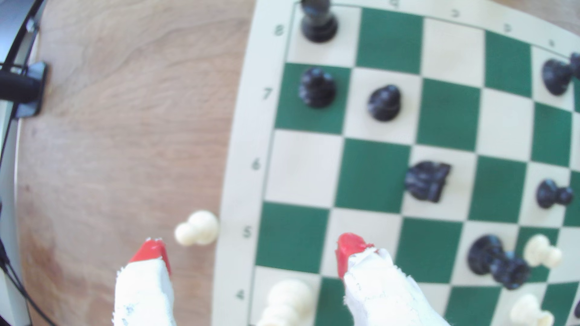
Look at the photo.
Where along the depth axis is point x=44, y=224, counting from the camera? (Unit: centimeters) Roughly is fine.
22 cm
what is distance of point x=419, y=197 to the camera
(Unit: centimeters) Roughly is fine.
18 cm
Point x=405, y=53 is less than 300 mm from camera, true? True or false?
true
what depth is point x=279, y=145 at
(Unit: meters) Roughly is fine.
0.20 m
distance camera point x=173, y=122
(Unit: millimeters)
205 mm
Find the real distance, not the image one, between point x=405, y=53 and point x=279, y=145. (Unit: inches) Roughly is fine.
3 in
